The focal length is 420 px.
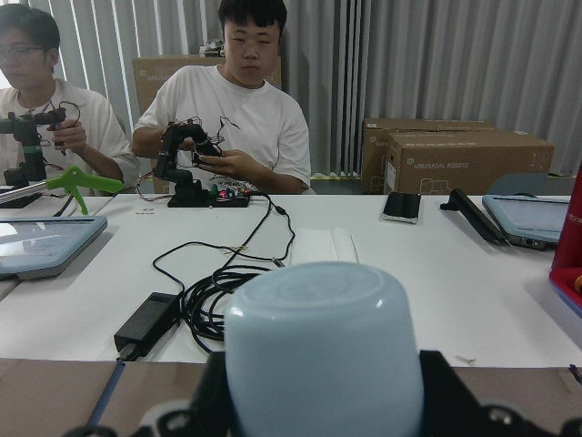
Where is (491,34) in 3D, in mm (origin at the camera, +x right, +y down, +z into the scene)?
(1388, -1289, 2948)

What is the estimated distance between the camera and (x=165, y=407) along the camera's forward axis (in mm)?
407

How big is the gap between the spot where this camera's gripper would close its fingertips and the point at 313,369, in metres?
0.05

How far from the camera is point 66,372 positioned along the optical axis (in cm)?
44.5

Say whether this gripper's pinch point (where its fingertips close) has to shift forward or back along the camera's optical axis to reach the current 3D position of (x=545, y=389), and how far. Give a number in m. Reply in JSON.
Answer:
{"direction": "forward", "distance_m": 0.262}

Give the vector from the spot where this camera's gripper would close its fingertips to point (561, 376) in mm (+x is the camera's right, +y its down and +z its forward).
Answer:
(267, 106, 276)

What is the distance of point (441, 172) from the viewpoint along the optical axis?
8.333 feet

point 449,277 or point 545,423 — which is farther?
point 449,277

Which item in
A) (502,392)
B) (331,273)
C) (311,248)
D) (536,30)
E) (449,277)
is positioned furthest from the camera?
(536,30)

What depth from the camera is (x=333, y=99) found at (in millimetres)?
3152

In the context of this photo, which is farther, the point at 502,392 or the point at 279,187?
the point at 279,187

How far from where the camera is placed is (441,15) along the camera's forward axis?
9.561 feet

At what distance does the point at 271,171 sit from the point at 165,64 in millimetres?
1660

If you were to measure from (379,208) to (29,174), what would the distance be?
866 mm

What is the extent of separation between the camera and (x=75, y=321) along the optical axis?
0.64 metres

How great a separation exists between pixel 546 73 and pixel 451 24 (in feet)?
2.61

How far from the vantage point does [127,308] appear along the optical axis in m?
0.67

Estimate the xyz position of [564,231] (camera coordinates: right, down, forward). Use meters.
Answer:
(0.468, 0.023, 0.727)

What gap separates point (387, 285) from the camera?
128 mm

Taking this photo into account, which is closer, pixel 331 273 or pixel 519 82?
pixel 331 273

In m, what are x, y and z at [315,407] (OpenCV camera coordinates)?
(0.006, 0.049, 0.109)

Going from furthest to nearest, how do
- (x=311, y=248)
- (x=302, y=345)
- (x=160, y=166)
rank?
(x=160, y=166) > (x=311, y=248) > (x=302, y=345)

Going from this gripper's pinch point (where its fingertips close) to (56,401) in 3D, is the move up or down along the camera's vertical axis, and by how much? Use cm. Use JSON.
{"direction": "down", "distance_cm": 12.1}

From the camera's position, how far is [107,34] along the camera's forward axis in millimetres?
2950

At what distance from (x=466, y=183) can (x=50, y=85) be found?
2.21 meters

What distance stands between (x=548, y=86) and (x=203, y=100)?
110.35 inches

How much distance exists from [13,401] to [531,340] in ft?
2.10
